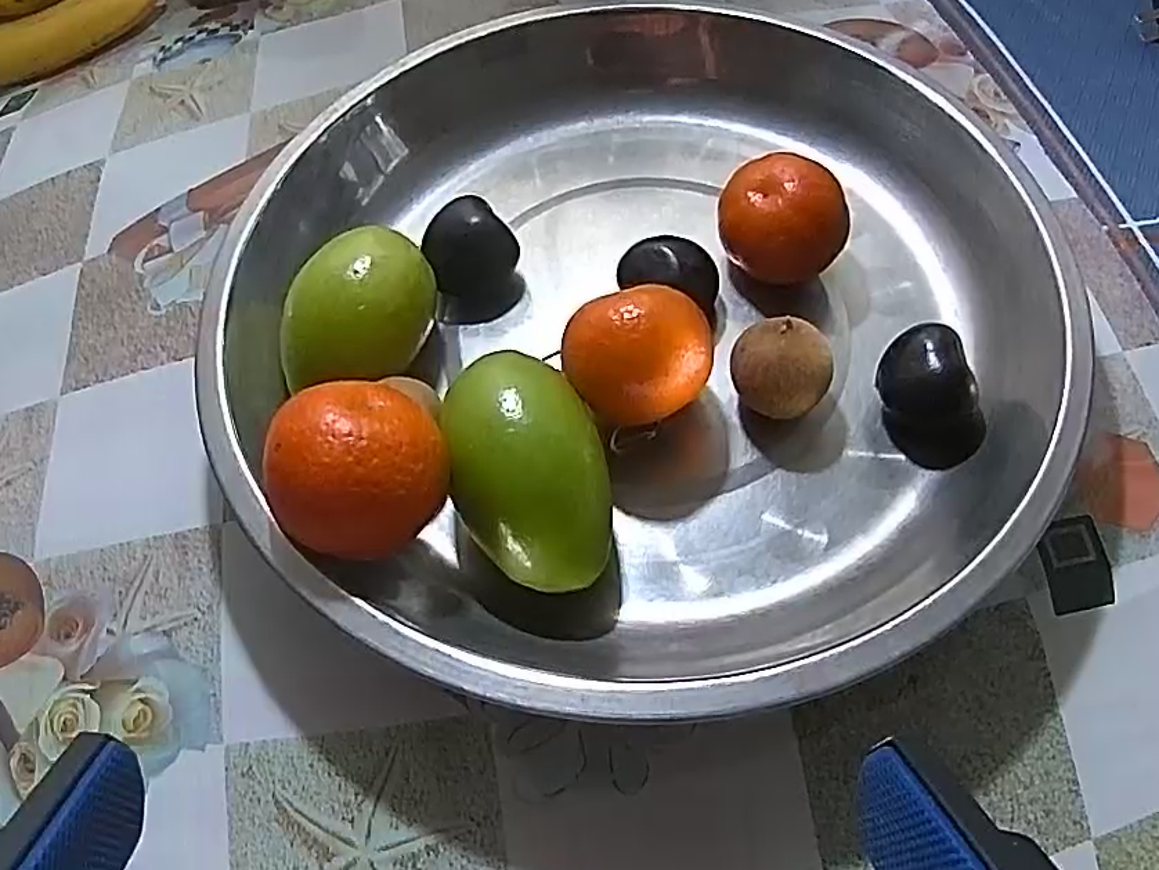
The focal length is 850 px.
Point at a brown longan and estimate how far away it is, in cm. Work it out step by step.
Location: (783, 365)
Edge pixels: (767, 318), (800, 421)
Span in pixels = sqrt((800 - 767)^2 + (421 - 318)^2) = 108 px
Physical span ≈ 2.6 cm
Depth = focal length * physical span / span in pixels = 850 * 2.6 / 108 = 20.5 cm
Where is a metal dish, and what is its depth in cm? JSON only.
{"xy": [984, 213], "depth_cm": 20.2}
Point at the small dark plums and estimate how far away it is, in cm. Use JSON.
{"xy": [931, 393], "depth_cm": 18.4}
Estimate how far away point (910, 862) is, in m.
0.09
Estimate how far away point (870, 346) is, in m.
0.21
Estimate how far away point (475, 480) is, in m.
0.18
